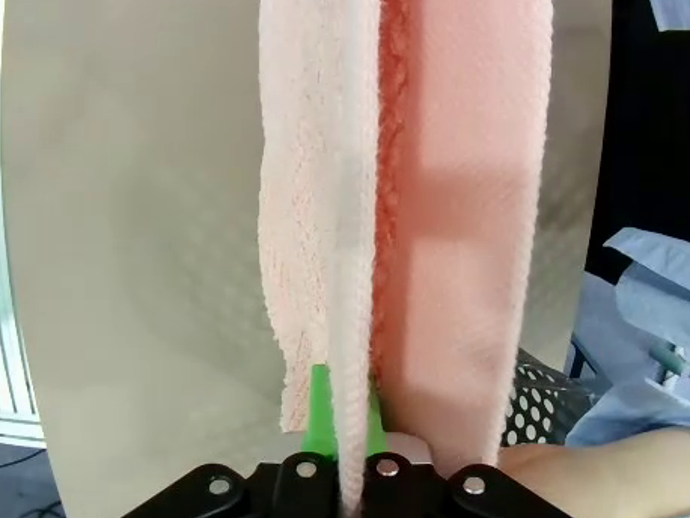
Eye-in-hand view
Question: Straight-line distance, the spot at (100, 216) to the spot at (217, 157), in centimetres? Digits only.
Answer: 12.3

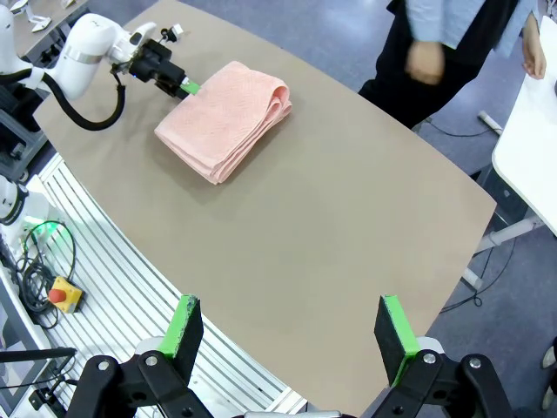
Question: Straight-line distance, the spot at (515, 106) to the spot at (406, 205), in centimetres? Digits only.
Answer: 54.4

